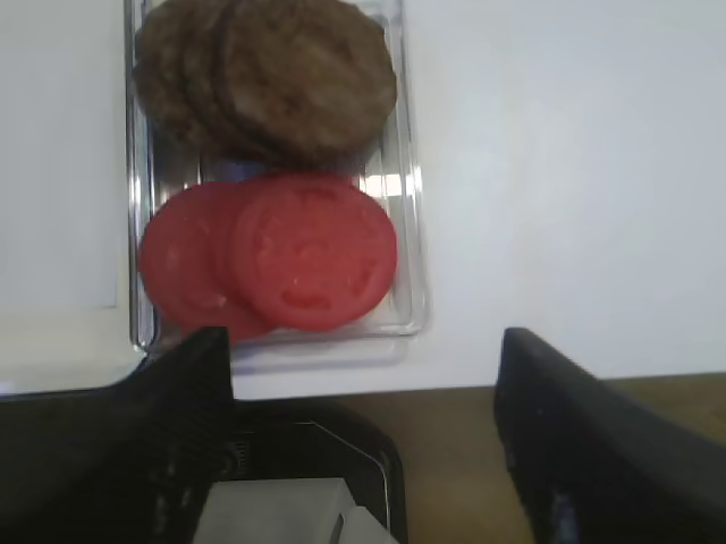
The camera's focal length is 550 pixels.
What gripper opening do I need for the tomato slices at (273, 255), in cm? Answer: 7.5 centimeters
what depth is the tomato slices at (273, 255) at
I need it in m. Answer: 0.258 meters
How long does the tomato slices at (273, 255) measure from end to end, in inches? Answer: 4.7 inches
